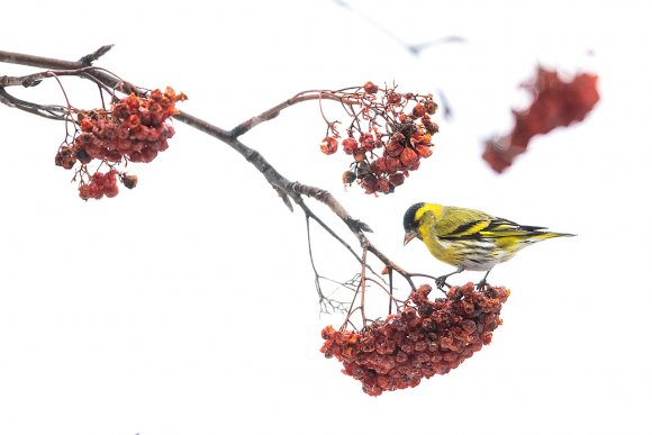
distance camera the spot at column 494, row 237
[cm]
Approx. 102.7 centimetres.
How far from the camera would you say the small bird is? [cm]
Approx. 102.8 centimetres.
Guess how far the red berry cluster at column 418, row 337 is from the lens. [cm]
Approx. 77.1 centimetres.
How far from the red berry cluster at column 418, row 337 is the small bird at column 468, row 236? [cm]
Approx. 26.9 centimetres.
